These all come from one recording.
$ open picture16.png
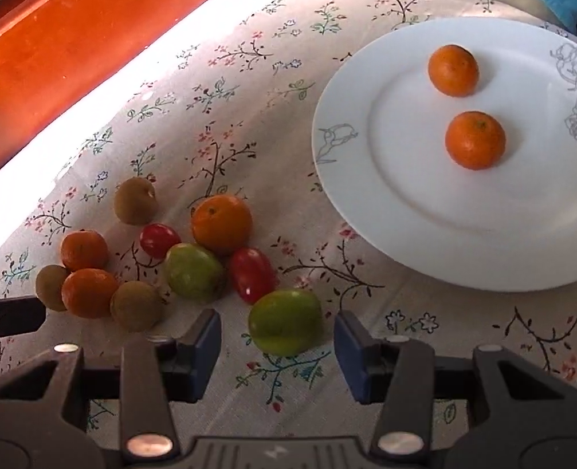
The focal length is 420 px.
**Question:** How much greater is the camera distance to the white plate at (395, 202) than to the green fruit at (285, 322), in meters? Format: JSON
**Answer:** {"result_m": 0.033}

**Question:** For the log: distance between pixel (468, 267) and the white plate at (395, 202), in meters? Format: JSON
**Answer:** {"result_m": 0.051}

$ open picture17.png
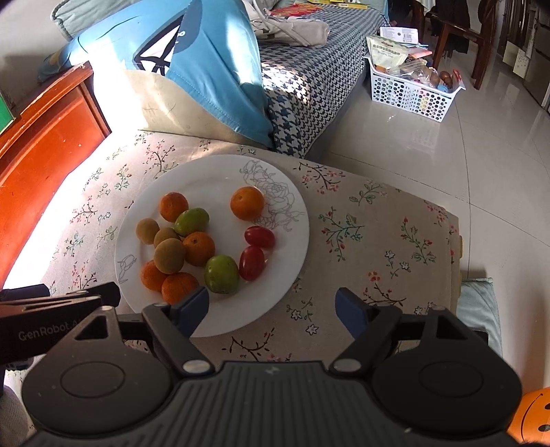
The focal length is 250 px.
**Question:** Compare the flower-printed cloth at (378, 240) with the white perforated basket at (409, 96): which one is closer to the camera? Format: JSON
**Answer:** {"result": "flower-printed cloth"}

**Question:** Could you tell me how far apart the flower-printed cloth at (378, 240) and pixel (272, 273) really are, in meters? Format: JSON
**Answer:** {"result_m": 0.109}

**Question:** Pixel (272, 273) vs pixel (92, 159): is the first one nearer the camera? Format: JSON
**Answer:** {"result": true}

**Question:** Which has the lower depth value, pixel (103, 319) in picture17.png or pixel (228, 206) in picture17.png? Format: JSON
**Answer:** {"result": "pixel (103, 319) in picture17.png"}

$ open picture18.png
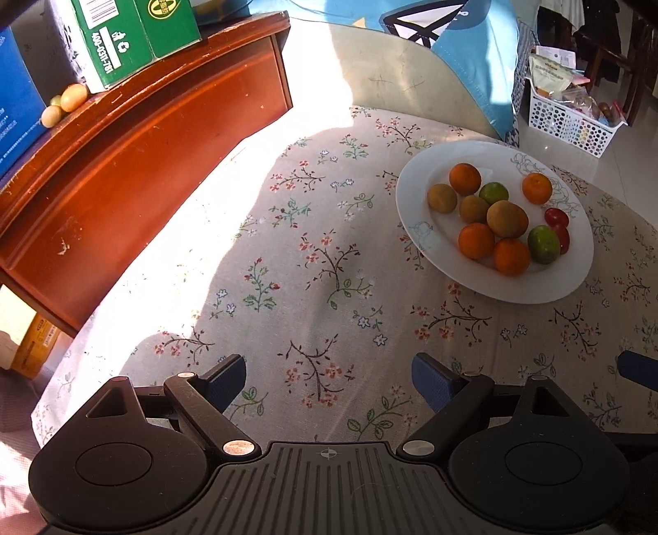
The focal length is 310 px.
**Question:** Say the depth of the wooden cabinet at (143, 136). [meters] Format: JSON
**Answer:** {"result_m": 0.253}

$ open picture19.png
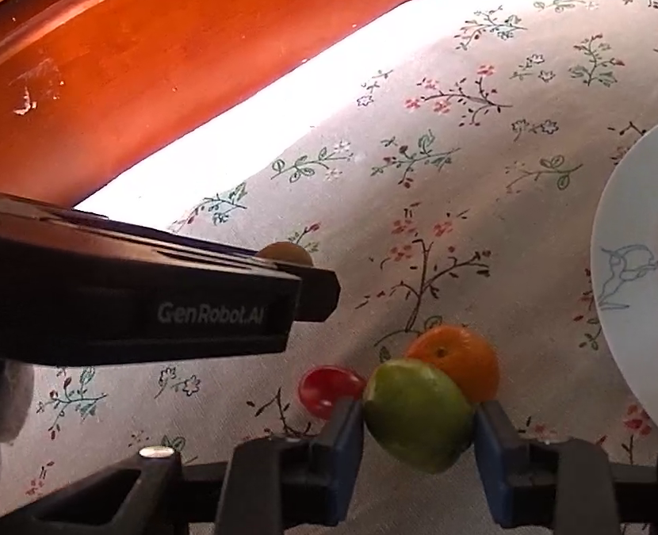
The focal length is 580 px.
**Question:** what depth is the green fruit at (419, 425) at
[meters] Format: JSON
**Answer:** {"result_m": 0.129}

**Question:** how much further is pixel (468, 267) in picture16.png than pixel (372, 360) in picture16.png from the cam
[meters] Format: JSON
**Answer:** {"result_m": 0.080}

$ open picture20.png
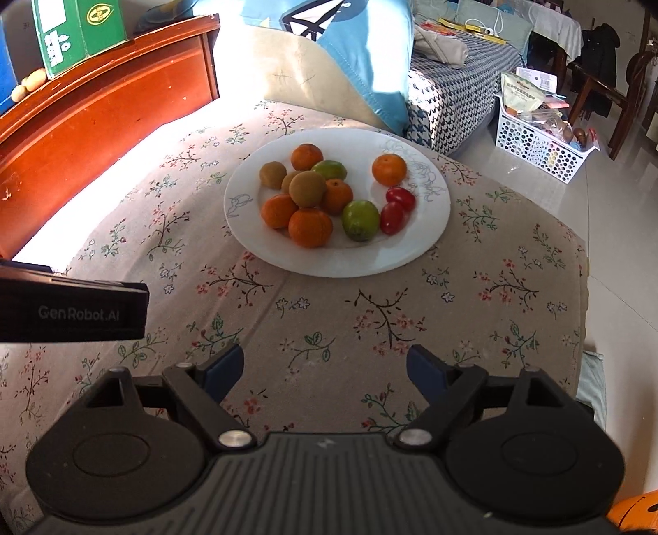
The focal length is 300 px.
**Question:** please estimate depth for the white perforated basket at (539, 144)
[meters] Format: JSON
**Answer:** {"result_m": 0.840}

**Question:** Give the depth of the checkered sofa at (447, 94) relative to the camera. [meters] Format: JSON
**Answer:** {"result_m": 0.492}

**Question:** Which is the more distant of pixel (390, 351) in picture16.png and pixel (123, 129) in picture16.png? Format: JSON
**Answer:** {"result": "pixel (123, 129) in picture16.png"}

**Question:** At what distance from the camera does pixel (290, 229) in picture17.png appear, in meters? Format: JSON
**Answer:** {"result_m": 0.236}

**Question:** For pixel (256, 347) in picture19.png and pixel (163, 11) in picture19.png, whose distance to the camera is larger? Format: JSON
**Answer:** {"result": "pixel (163, 11) in picture19.png"}

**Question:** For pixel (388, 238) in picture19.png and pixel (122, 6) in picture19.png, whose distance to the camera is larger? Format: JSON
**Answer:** {"result": "pixel (122, 6) in picture19.png"}

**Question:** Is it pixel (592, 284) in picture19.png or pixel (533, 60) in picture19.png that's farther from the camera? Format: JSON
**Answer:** {"result": "pixel (533, 60) in picture19.png"}

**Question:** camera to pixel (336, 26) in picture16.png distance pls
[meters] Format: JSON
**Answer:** {"result_m": 0.317}

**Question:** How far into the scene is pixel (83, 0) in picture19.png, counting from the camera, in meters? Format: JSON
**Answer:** {"result_m": 0.304}

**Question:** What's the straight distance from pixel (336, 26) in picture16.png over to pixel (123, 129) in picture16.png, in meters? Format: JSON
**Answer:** {"result_m": 0.194}

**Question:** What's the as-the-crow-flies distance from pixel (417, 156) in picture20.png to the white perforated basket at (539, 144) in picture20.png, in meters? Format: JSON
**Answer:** {"result_m": 0.952}

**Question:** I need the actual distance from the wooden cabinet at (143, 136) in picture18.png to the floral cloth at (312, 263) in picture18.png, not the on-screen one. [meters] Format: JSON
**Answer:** {"result_m": 0.227}

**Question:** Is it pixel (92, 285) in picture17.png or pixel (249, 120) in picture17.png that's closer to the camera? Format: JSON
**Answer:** {"result": "pixel (92, 285) in picture17.png"}

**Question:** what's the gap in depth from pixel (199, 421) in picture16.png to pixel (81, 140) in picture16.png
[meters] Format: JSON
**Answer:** {"result_m": 0.157}

